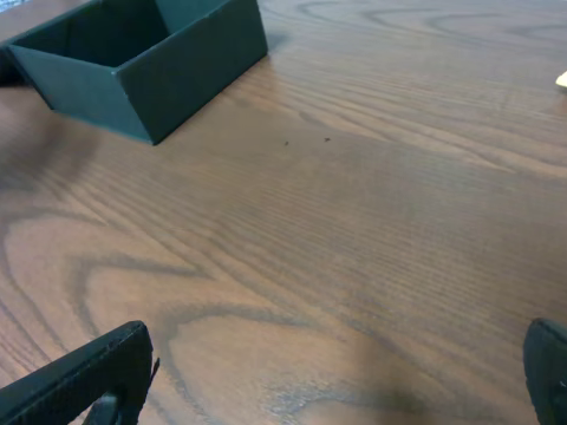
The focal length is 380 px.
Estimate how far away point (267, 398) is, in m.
0.211
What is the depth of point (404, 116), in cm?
36.5
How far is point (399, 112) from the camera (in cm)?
36.9
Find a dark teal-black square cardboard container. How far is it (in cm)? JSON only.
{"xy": [137, 78], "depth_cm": 33.8}
